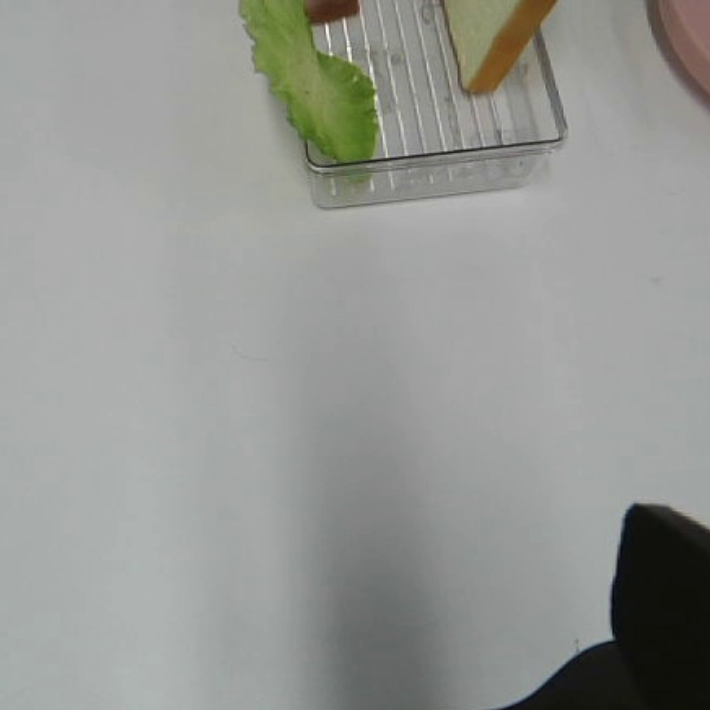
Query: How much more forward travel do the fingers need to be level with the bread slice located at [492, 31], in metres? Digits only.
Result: 0.343
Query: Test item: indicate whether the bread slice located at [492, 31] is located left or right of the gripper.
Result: right
